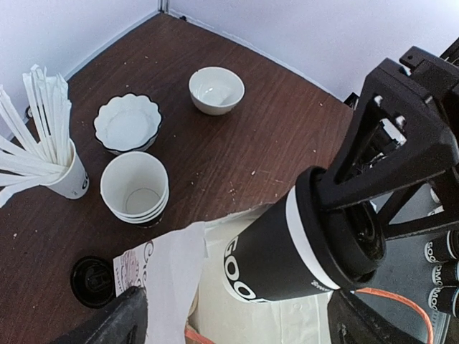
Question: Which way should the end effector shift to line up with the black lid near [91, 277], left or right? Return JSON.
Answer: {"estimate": "left"}

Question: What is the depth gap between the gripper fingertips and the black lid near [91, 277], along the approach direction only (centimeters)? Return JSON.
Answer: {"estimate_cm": 17.2}

